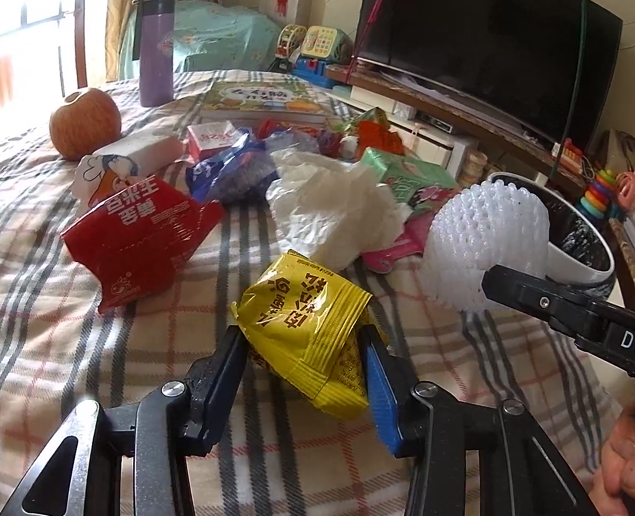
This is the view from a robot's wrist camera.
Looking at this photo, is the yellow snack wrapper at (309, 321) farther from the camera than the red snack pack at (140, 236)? no
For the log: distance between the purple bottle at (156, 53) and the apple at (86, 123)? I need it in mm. 211
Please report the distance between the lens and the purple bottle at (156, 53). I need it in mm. 357
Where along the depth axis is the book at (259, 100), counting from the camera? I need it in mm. 384
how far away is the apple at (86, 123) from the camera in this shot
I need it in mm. 242
